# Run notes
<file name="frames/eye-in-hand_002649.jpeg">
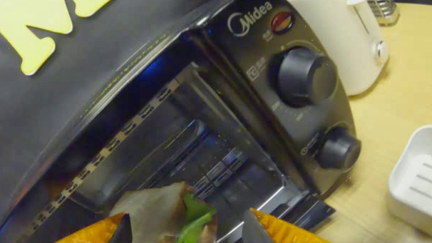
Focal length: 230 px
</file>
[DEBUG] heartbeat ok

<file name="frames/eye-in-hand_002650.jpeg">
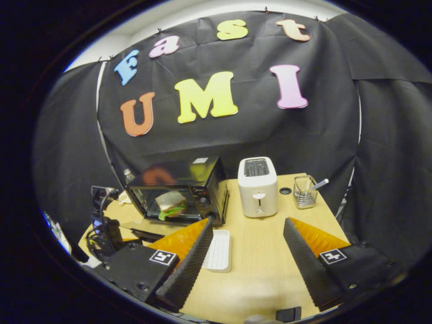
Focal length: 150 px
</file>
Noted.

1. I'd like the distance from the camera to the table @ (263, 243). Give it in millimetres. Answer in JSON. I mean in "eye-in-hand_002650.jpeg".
{"value_mm": 330}
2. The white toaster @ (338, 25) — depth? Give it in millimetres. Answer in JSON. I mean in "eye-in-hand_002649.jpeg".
{"value_mm": 190}
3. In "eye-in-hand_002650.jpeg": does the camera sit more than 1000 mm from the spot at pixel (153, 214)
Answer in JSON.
{"value": false}
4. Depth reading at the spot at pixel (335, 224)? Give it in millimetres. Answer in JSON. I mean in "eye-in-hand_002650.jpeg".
{"value_mm": 293}
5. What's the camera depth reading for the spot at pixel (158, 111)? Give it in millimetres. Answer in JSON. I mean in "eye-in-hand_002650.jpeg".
{"value_mm": 816}
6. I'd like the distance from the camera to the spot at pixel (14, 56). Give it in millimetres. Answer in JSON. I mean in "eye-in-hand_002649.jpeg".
{"value_mm": 376}
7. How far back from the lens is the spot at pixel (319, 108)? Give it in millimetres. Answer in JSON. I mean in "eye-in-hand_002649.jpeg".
{"value_mm": 138}
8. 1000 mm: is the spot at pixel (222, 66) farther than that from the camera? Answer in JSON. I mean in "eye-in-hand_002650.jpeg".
{"value": false}
